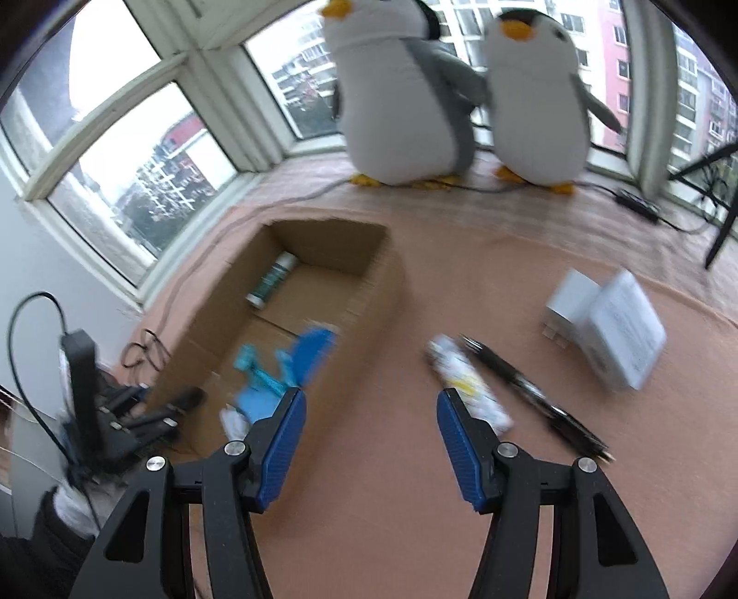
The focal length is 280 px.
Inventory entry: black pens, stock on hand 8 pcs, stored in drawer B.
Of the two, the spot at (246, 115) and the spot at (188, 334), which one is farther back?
spot at (246, 115)
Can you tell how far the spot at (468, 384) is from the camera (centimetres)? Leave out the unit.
18.2
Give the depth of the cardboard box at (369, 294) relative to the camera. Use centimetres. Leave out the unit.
18.3
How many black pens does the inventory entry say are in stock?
8 pcs
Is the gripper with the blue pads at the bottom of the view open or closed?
It is open.
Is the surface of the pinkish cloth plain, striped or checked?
Plain
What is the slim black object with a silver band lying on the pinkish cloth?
It is a pen.
